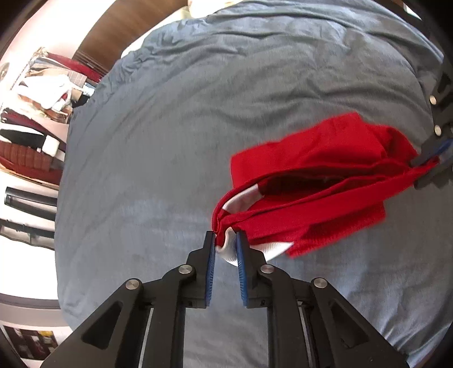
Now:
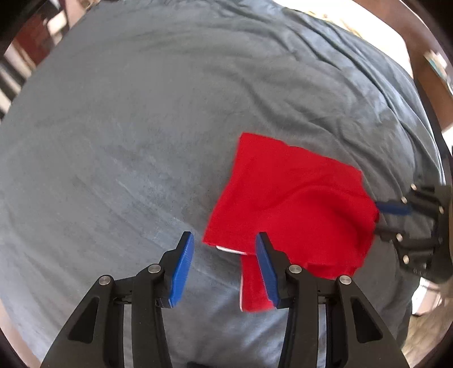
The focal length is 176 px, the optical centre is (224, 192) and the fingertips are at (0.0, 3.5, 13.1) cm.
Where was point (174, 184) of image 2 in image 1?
[202, 227]
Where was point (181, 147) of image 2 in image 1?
[195, 195]
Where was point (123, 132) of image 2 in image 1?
[151, 207]
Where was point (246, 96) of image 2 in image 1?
[221, 121]
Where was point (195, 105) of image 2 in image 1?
[188, 156]
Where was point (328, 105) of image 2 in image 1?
[291, 74]
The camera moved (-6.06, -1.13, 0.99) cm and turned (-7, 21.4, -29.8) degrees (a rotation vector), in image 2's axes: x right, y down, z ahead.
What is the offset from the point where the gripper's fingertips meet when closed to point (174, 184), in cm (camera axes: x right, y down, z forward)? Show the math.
In image 1: (202, 227)
Lens distortion: small
Without the rotation = (202, 227) rotated by (7, -21.4, 29.8) degrees = (121, 173)
Disparity in x = 121 - 174 = -53 px
Pixels from centre = 121 - 224 = -103 px
Depth = (focal length · move right - pixels from centre · move ahead) / disparity = (176 · (-6.06) - (-103) · 0.99) / (-53) = (-1066.56 - (-101.97)) / (-53) = -964.59 / (-53) = 18.2 cm
Right of the camera = (x - centre x) · depth / focal length = (174 - 224) · 18.2 / 176 = -5.2 cm
Down from the camera = (y - centre y) · depth / focal length = (184 - 192) · 18.2 / 176 = -0.8 cm
From the fingertips = (right, down, depth) - fingertips = (-5.2, -0.8, 18.2) - (0.0, 3.5, 13.1) = (-5.2, -4.3, 5.1) cm
Would closing now pinch that exact spot? no
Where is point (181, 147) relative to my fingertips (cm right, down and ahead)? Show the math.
In image 1: (195, 195)
Lens distortion: small
Without the rotation = (195, 195) rotated by (7, -21.4, 29.8) degrees = (131, 137)
Disparity in x = 131 - 181 = -50 px
Pixels from centre = 131 - 224 = -93 px
Depth = (focal length · move right - pixels from centre · move ahead) / disparity = (176 · (-6.06) - (-93) · 0.99) / (-50) = (-1066.56 - (-92.07)) / (-50) = -974.49 / (-50) = 19.5 cm
Right of the camera ≈ -4.9 cm
Down from the camera ≈ -5.2 cm
From the fingertips = (right, down, depth) - fingertips = (-4.9, -5.2, 19.5) - (0.0, 3.5, 13.1) = (-4.9, -8.7, 6.4) cm
Would closing now pinch that exact spot? no
